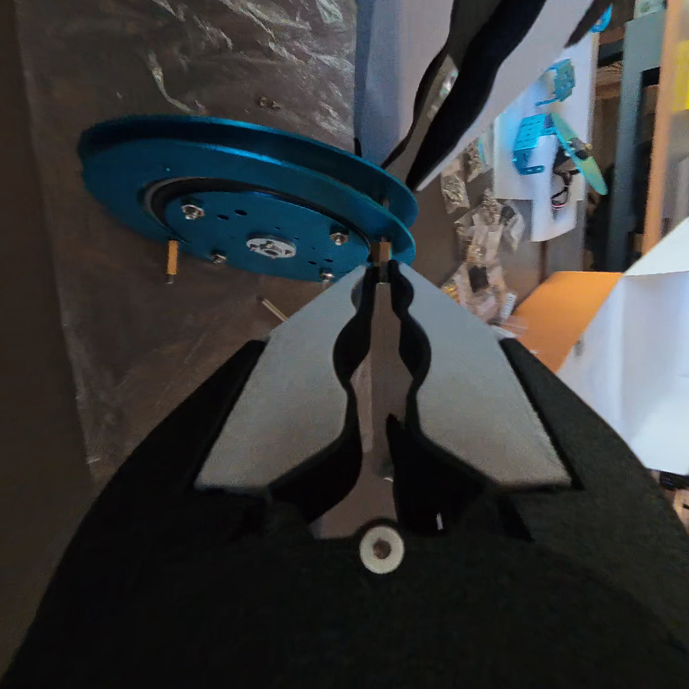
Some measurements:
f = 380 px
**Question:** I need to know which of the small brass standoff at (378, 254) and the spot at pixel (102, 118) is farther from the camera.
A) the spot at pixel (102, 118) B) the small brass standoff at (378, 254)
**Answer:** A) the spot at pixel (102, 118)

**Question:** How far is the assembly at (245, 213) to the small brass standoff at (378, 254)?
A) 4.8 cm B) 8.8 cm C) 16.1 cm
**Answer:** A) 4.8 cm

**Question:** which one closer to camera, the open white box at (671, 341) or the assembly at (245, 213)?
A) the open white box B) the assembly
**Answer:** B) the assembly

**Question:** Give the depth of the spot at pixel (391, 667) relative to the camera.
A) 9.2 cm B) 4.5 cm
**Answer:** B) 4.5 cm

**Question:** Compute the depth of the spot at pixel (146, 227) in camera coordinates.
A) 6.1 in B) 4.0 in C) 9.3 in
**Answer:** A) 6.1 in

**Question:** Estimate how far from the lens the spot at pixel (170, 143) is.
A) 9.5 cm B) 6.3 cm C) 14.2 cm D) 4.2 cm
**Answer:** A) 9.5 cm

